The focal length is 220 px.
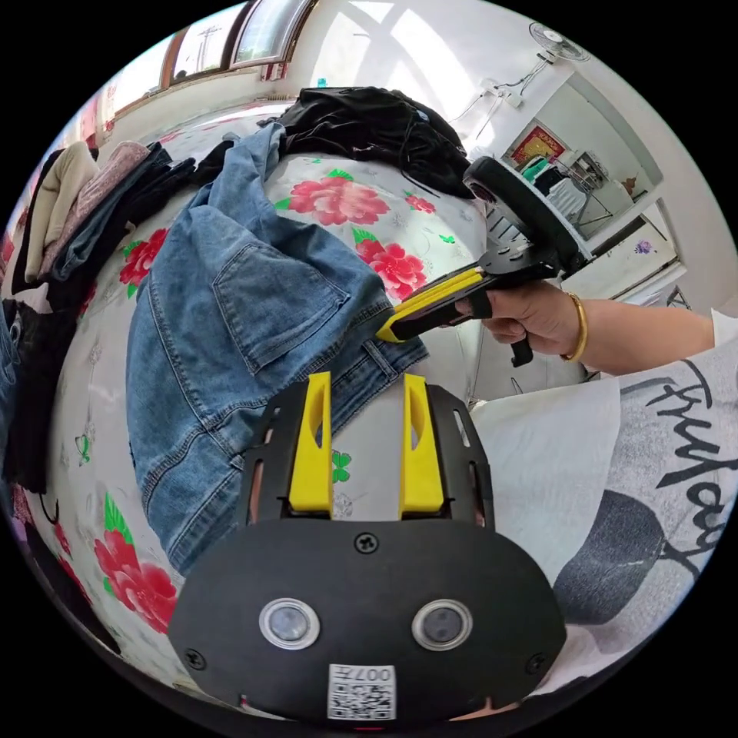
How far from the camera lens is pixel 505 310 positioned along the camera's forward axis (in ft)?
0.475

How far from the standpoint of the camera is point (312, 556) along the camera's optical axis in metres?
0.042

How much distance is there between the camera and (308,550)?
4.4 cm

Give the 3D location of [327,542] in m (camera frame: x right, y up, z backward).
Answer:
(-0.011, -0.044, -0.046)

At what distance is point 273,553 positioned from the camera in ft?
0.137

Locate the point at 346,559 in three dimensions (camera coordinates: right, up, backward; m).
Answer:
(-0.006, -0.046, -0.042)

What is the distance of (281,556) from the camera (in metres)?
0.041

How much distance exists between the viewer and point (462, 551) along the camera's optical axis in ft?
0.140

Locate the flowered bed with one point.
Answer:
[430, 207]

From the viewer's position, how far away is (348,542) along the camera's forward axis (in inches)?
1.82

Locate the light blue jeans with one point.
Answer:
(231, 307)

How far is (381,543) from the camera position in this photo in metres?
0.046
